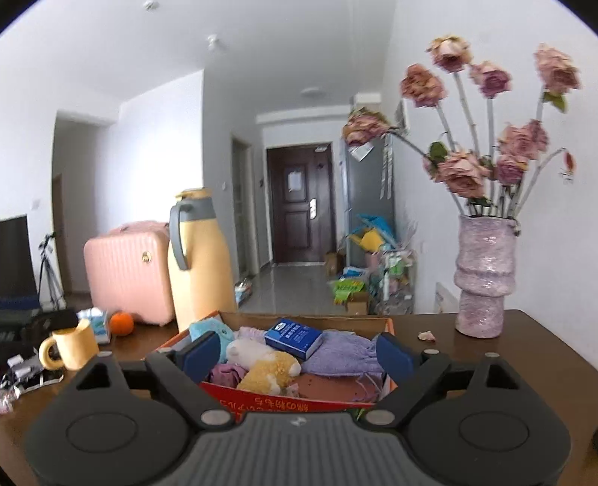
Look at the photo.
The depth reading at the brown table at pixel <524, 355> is 34 centimeters.
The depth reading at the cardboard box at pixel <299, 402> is 24 centimeters.
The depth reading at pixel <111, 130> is 285 centimeters.
